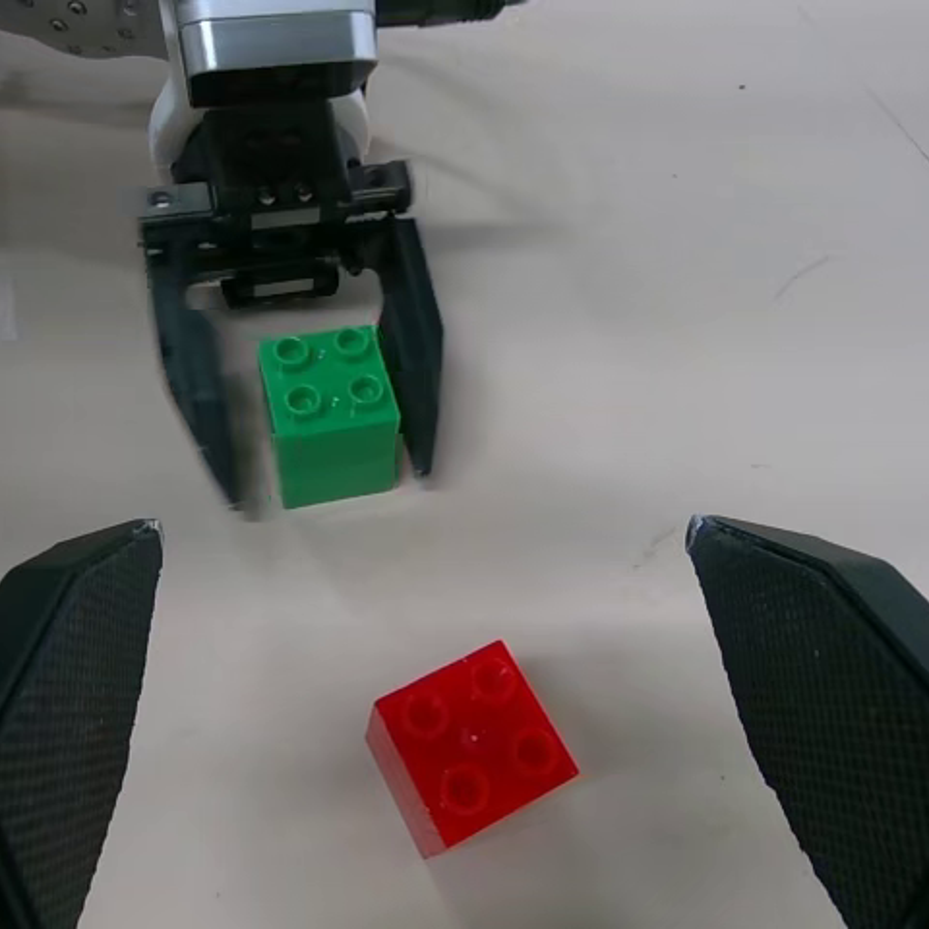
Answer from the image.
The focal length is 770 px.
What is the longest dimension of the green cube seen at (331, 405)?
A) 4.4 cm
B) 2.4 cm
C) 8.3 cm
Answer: A)
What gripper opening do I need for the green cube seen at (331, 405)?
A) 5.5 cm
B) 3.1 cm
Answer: B)
